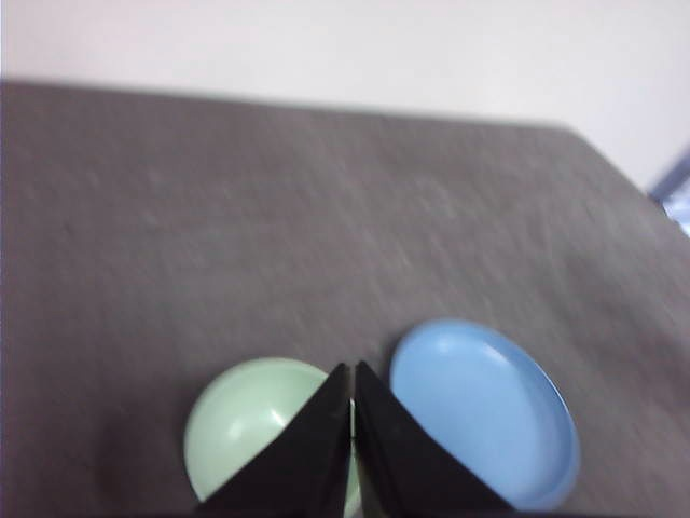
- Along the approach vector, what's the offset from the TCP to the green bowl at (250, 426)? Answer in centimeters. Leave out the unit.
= 22.6
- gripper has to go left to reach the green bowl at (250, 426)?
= yes
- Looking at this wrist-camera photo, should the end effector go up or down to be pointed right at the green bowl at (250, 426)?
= down
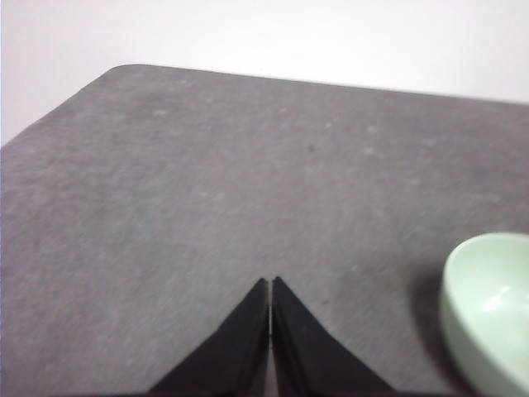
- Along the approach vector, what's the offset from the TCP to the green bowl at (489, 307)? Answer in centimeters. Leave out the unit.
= 11.7
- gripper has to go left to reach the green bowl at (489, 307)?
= no
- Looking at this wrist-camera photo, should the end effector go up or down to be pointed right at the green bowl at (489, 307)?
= down
